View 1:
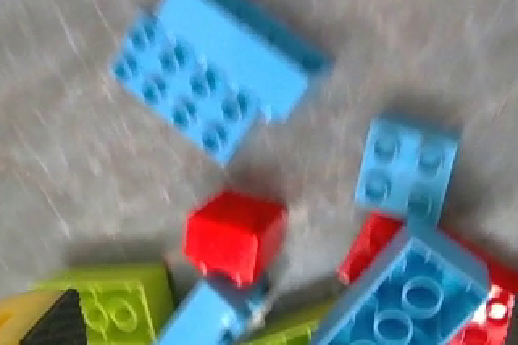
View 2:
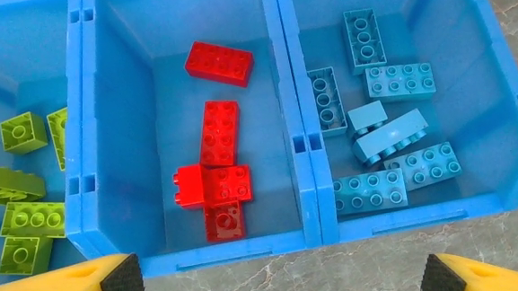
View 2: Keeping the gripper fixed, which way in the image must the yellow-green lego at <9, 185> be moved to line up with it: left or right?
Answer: Right.
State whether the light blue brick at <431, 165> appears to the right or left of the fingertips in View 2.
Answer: Right.
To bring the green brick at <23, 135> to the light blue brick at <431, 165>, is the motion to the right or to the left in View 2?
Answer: Right.
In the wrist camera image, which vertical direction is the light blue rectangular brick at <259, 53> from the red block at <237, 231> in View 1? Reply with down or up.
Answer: Up.
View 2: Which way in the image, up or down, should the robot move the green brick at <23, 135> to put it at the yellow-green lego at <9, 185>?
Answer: Down.
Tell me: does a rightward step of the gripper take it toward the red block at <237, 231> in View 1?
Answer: No.
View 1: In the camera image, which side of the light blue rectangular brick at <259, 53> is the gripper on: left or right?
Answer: Right.
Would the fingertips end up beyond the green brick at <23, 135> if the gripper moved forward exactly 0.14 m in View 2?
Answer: No.
